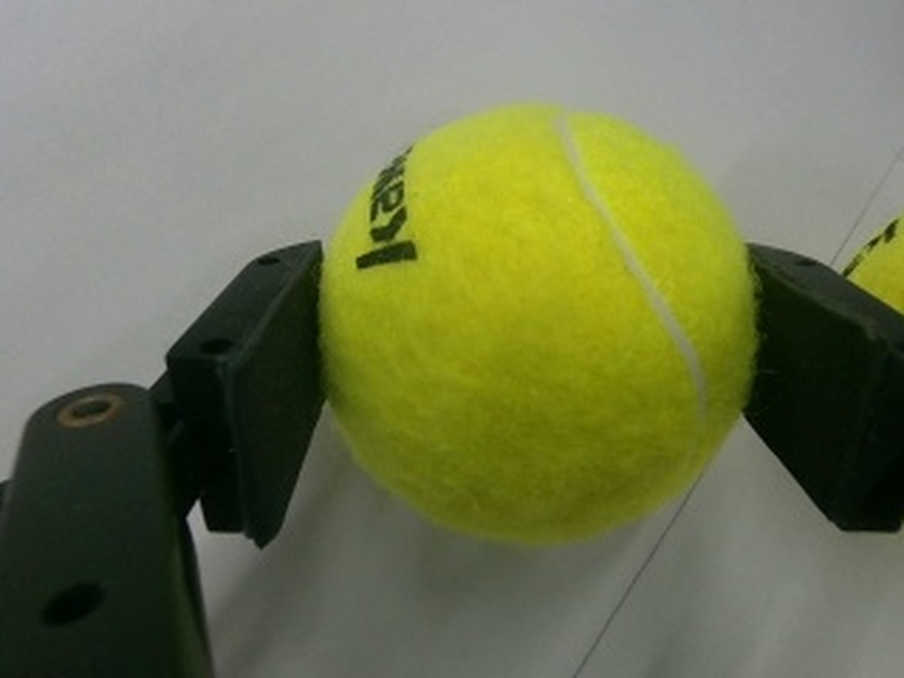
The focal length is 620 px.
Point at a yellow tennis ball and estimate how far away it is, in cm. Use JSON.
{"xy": [540, 295], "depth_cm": 7.5}
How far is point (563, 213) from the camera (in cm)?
7.7
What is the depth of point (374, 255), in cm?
8.6
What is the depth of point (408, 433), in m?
0.084
